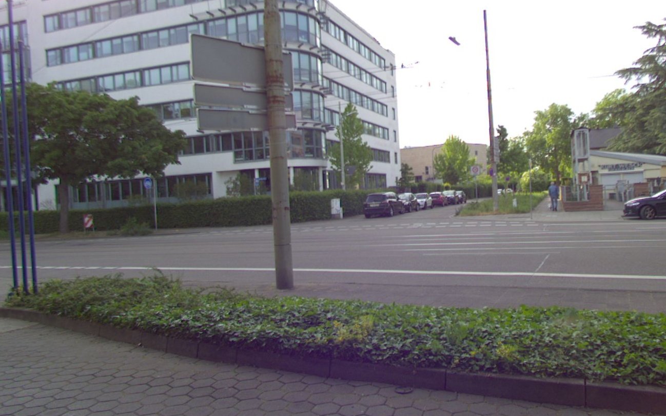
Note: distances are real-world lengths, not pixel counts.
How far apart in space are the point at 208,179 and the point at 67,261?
31.6m

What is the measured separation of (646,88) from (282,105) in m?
79.9

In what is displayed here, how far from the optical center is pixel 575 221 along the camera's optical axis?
23.2 m

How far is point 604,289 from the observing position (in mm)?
7572

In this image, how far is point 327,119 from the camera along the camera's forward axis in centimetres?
5254

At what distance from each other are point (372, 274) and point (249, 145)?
129 feet

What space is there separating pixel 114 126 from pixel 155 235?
692 cm

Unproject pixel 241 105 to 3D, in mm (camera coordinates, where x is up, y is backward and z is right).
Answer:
(1763, -9283, -1595)

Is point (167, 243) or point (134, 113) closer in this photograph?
point (167, 243)

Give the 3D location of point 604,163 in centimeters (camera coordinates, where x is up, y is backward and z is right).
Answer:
(358, -4067, 2269)

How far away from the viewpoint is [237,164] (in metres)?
42.8

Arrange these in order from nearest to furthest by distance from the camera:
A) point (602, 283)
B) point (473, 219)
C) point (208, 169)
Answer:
1. point (602, 283)
2. point (473, 219)
3. point (208, 169)

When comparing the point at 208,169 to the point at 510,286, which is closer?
the point at 510,286

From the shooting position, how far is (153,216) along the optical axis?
36217 mm

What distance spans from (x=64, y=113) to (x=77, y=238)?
7.52m

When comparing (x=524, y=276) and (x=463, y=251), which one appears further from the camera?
(x=463, y=251)

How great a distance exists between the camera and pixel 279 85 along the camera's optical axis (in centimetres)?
939

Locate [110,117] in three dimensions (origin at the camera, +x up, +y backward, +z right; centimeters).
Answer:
(515, -3111, -1278)

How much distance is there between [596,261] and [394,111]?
211ft

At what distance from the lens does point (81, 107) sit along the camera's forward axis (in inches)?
1267

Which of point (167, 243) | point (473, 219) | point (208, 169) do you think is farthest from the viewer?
point (208, 169)

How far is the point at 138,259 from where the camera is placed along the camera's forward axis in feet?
59.8

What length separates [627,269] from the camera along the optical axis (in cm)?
959
